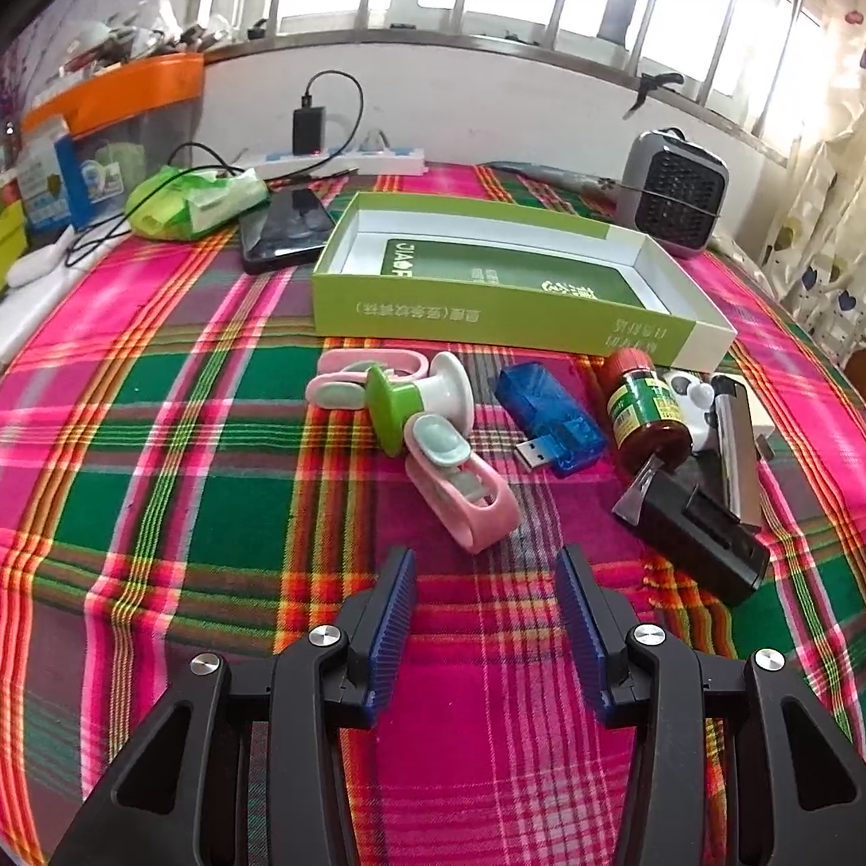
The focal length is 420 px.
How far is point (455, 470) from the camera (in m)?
0.133
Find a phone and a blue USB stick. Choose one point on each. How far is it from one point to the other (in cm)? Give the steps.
Phone: pixel (289, 230), depth ~ 25.5 cm
Blue USB stick: pixel (565, 439), depth ~ 15.8 cm
Offset across the image ~ 23.9 cm
Depth offset = 25.5 - 15.8 = 9.7 cm
Total distance = sqrt(offset across the image**2 + depth offset**2) = sqrt(23.9**2 + 9.7**2) = 25.8 cm
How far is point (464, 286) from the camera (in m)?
0.177
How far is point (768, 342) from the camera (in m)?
0.303
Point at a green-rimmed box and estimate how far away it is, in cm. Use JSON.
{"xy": [442, 294], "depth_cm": 17.9}
